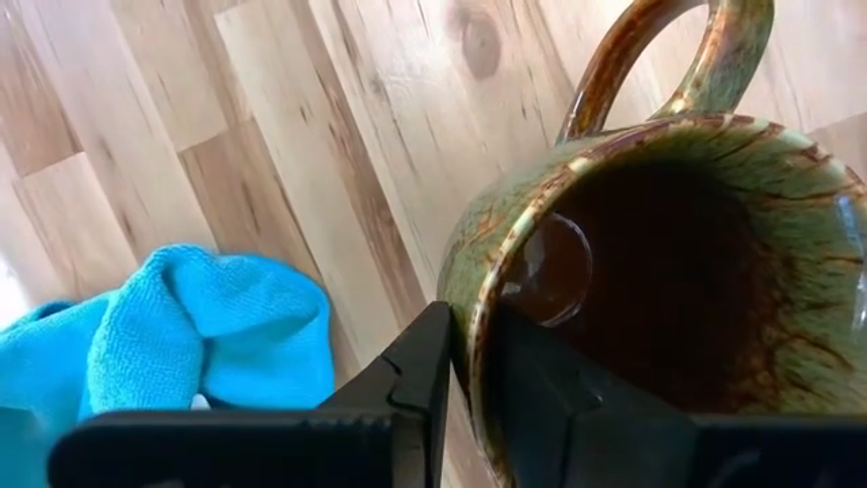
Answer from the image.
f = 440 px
1. What is the vertical displacement of the cloth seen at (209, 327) from the gripper axis in the end effector's frame? (in centimeters)
Down 4.6 cm.
2. What would it take, sideways and vertically, for the arm to point at the green-lined dark mug? (in centimeters)
Right 6.6 cm, up 1.5 cm.
3. Tell me the along-axis distance from the gripper's tips to the green-lined dark mug. (in centimeters)
3.4 cm.
